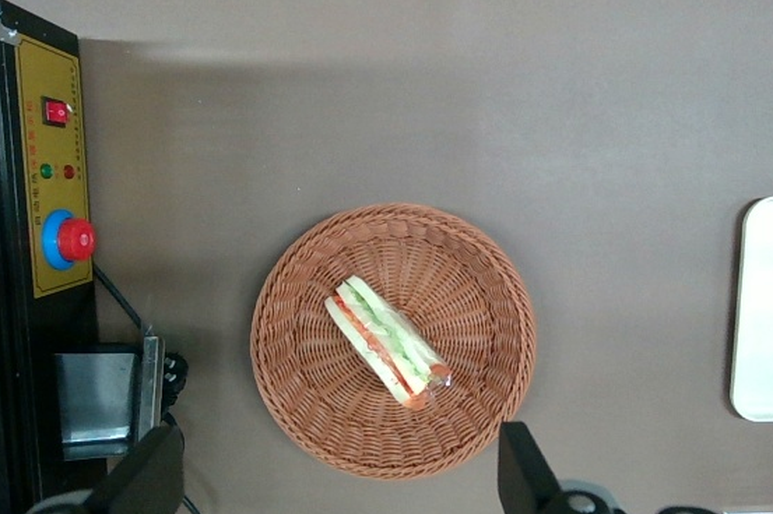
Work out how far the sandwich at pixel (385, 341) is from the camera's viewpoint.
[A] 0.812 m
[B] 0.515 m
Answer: B
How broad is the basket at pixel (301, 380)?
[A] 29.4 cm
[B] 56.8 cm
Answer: A
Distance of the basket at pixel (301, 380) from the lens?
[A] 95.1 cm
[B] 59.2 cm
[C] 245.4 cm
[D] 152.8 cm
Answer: B
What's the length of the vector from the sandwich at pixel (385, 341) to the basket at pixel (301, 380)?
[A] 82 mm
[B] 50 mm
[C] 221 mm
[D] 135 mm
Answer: D
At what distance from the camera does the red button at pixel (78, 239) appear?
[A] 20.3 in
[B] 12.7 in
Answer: A
